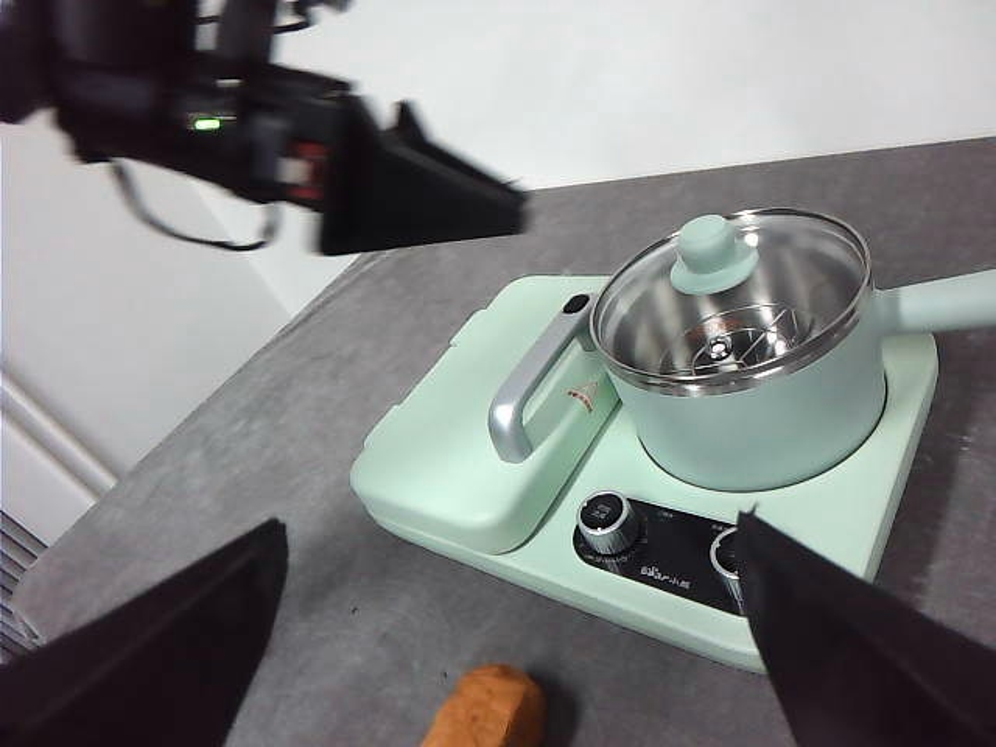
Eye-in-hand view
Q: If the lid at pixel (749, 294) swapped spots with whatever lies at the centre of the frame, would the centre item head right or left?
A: right
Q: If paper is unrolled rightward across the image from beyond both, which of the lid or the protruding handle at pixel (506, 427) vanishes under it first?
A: the protruding handle
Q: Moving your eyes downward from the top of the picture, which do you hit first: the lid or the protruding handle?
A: the lid
